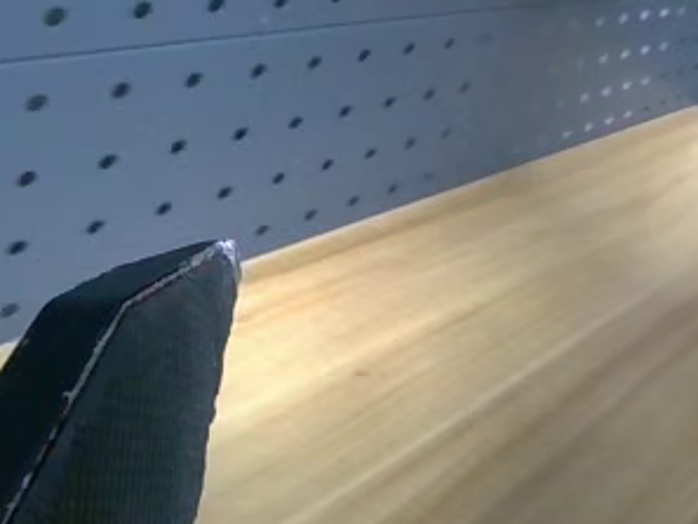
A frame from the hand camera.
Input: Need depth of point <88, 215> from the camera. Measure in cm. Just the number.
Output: 29.5
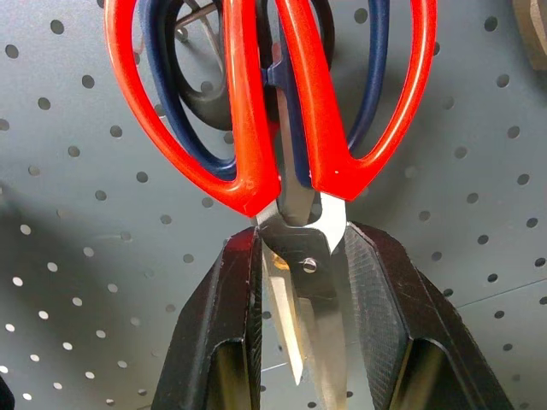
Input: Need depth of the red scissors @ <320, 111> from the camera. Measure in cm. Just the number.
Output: 8.1
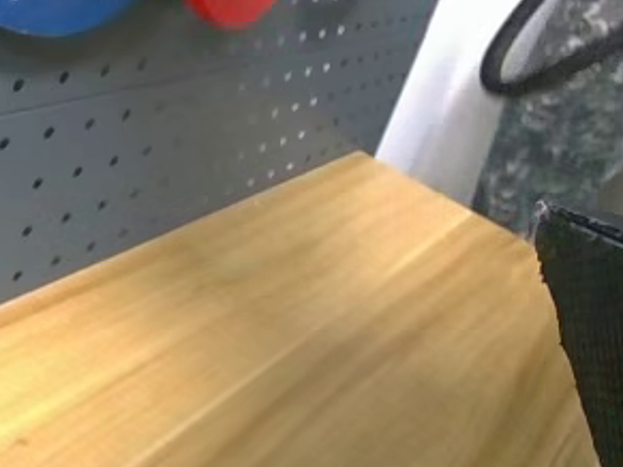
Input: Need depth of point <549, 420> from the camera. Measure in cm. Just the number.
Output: 45.6
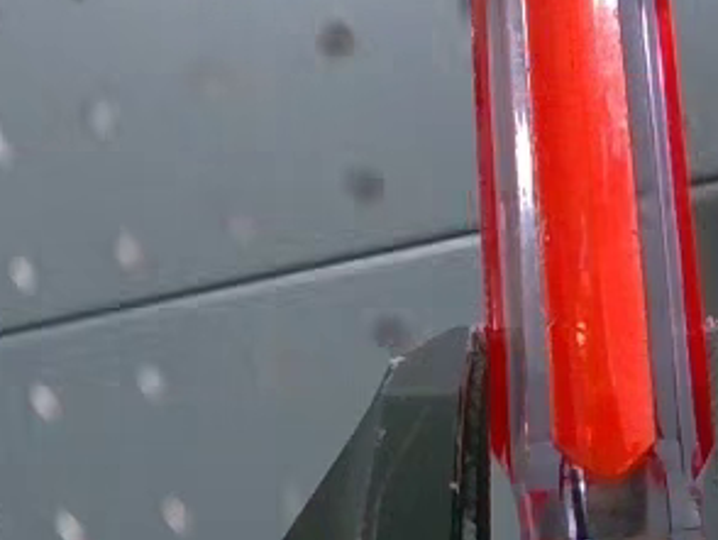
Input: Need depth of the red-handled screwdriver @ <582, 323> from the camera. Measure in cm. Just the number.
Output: 9.8
